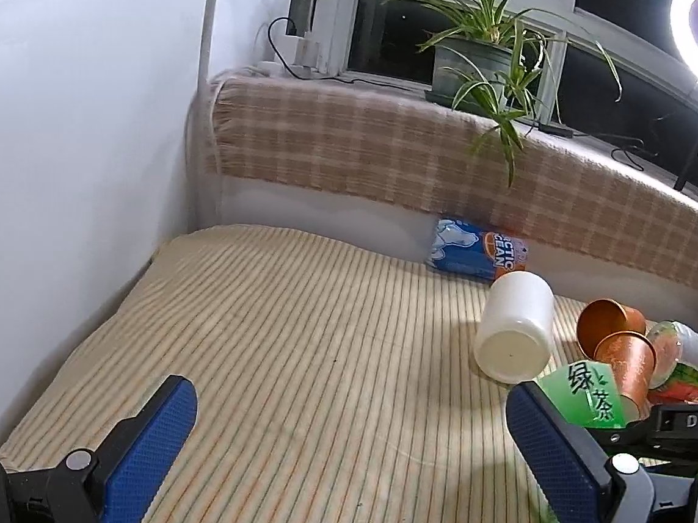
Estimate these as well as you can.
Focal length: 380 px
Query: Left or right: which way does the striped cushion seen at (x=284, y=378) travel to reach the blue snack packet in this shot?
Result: right
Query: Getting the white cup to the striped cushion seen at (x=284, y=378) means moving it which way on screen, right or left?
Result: left
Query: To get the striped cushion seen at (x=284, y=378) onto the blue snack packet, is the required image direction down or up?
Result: up
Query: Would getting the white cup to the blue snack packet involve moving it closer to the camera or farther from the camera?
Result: farther
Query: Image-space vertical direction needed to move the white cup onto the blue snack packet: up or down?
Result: up
